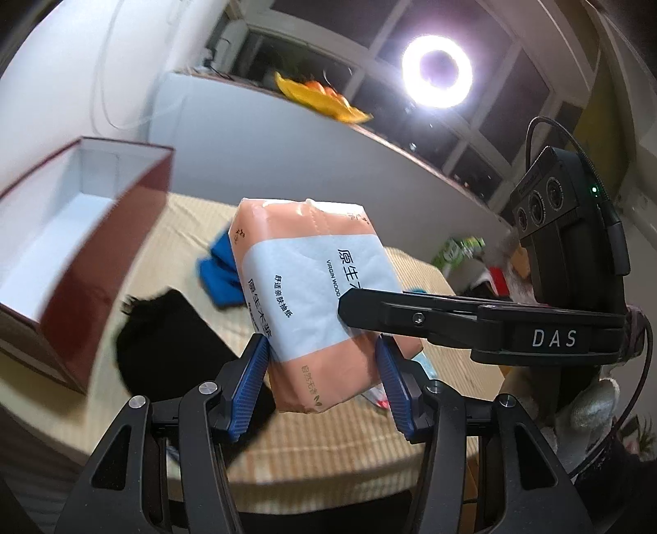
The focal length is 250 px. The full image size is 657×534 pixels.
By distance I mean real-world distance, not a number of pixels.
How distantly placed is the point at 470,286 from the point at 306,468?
3.577 ft

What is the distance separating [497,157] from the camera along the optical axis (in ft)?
4.910

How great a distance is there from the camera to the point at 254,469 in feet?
0.487

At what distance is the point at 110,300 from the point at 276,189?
0.579m

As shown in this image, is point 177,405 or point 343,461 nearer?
point 177,405

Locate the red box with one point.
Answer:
(62, 230)

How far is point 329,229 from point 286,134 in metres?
0.568

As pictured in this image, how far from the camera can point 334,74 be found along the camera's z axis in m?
1.039

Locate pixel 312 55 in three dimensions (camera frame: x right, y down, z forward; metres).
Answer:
(-0.057, -1.122, 0.944)

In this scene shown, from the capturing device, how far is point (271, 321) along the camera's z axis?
10.5cm

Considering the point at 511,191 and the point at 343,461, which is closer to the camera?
the point at 343,461

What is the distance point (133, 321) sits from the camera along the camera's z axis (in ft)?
0.545

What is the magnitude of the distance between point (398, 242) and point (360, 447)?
80.4 centimetres

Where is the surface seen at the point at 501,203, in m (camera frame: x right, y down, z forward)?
(1.567, -0.611, 1.762)

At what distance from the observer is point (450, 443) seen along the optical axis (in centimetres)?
4.9

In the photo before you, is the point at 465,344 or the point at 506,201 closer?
the point at 465,344

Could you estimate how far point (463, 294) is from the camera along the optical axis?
41.45 inches

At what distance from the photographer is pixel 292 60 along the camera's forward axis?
2.894ft
